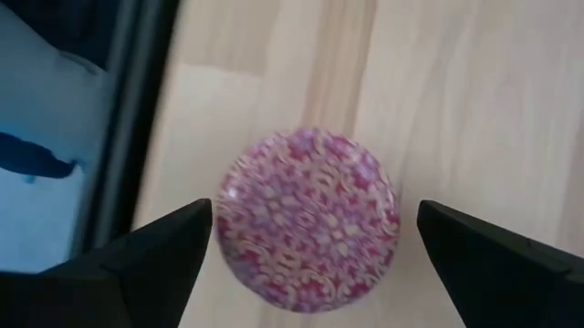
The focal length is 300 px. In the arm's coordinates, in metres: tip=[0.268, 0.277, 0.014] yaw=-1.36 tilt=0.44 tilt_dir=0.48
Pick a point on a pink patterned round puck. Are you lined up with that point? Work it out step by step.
Pink patterned round puck: pixel (307, 213)
Where the gripper would land: (319, 212)
Offset right in the image: about -0.003 m
Offset up in the image: about 0.002 m
Image right, in the arm's axes = (cos(yaw), sin(yaw)) = (cos(-1.36), sin(-1.36)) = (0.209, -0.978)
Image up, in the arm's axes = (-sin(yaw), cos(yaw)) = (0.978, 0.209)
Move = offset right * image right + offset up * image up = -0.003 * (0.209, -0.978) + 0.002 * (0.978, 0.209) = (0.001, 0.003) m
Target = tip + move = (0.268, 0.277) + (0.001, 0.003) = (0.269, 0.280) m
Length of the move = sqrt(0.001^2 + 0.003^2) = 0.003 m
Lined up (within 0.02 m)? 0.003 < 0.02, so yes
